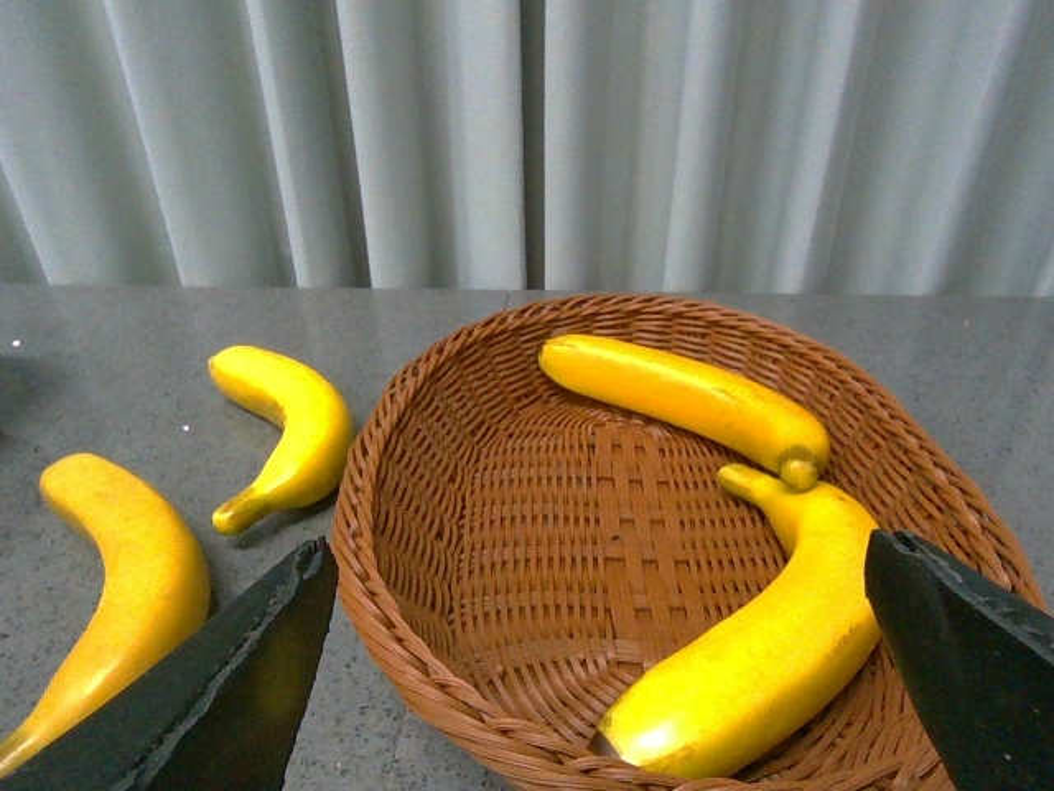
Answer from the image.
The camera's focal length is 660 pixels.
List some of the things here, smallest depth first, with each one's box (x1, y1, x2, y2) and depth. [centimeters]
1. yellow banana: [591, 465, 879, 778], 20.1 cm
2. yellow banana: [0, 453, 211, 776], 25.9 cm
3. brown wicker basket: [333, 295, 1041, 791], 31.4 cm
4. yellow banana: [209, 346, 352, 534], 33.6 cm
5. yellow banana: [539, 335, 830, 491], 34.8 cm

